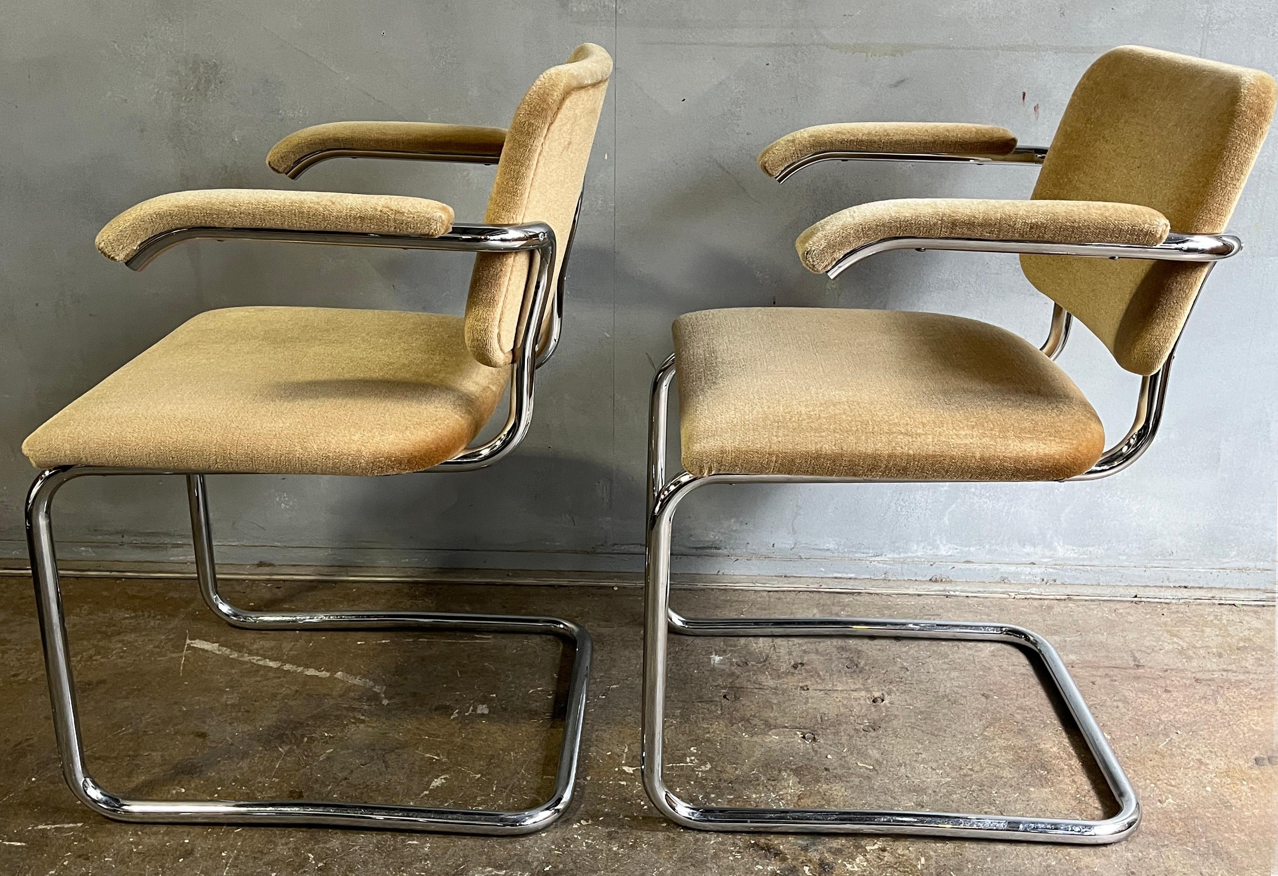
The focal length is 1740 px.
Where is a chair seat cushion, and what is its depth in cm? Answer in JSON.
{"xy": [283, 396], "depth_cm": 174.4}
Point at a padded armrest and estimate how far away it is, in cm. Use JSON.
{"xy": [979, 223], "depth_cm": 160.4}
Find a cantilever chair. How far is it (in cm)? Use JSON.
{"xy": [336, 388], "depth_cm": 176.9}
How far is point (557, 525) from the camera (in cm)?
242.2
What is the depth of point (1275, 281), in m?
2.234
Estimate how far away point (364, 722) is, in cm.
205.7
